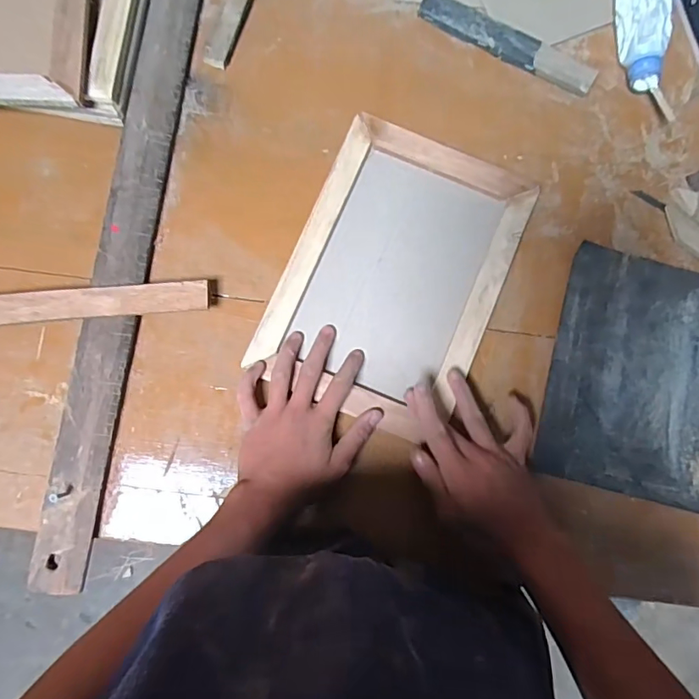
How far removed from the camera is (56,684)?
29.7 centimetres

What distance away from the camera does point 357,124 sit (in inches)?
20.78

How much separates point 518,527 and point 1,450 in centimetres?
49.0

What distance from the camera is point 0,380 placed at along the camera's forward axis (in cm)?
50.5

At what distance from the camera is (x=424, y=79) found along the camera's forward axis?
0.55 m

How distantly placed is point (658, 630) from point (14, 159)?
1610 mm

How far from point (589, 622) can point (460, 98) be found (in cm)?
51.1

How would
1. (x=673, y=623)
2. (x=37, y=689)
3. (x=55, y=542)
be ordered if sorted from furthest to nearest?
(x=673, y=623) > (x=55, y=542) > (x=37, y=689)

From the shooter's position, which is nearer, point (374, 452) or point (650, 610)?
point (374, 452)

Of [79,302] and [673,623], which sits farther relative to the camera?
[673,623]

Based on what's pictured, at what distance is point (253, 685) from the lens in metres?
0.23

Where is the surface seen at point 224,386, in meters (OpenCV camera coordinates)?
(-0.125, 0.037, 0.505)

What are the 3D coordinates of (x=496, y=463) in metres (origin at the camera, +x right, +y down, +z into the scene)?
(0.131, 0.102, 0.449)

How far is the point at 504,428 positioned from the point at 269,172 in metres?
0.36

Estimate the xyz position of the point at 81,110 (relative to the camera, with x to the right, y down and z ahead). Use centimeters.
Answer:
(-26.7, -23.8, 50.4)

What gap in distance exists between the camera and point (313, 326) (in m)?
0.51

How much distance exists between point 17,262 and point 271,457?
0.33 m

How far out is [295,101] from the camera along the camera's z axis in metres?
0.54

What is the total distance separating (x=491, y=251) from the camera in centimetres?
51.4

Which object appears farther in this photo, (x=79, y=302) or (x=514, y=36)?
(x=514, y=36)

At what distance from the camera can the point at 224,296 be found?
51.4cm

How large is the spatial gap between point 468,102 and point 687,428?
1.349 ft

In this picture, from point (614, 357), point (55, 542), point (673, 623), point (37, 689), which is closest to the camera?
point (37, 689)
